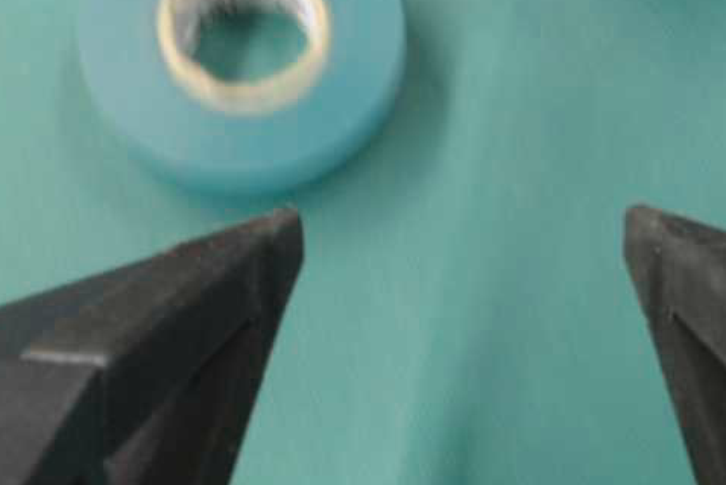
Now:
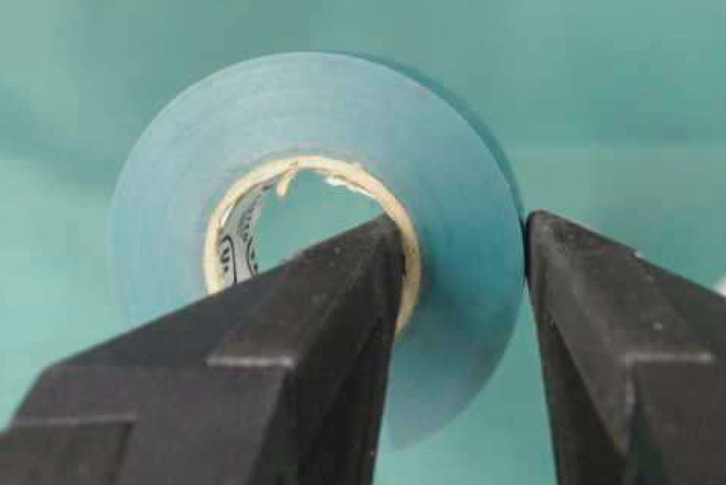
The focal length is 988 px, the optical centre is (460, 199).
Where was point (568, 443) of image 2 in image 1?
on the gripper
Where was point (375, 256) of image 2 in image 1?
on the gripper
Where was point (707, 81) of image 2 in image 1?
out of view
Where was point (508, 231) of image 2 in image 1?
moved
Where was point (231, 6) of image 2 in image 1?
out of view
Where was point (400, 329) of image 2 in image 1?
moved
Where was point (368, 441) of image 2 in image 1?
on the gripper
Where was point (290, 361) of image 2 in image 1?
on the gripper
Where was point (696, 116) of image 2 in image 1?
out of view
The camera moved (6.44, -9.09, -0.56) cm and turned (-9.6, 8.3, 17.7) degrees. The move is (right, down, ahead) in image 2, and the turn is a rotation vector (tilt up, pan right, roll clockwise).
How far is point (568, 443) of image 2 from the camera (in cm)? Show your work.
Match in image 1: it moves with the camera, so can't triangulate
Depth ≈ 12.1 cm
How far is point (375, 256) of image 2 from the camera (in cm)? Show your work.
Match in image 1: it moves with the camera, so can't triangulate
Depth ≈ 12.3 cm
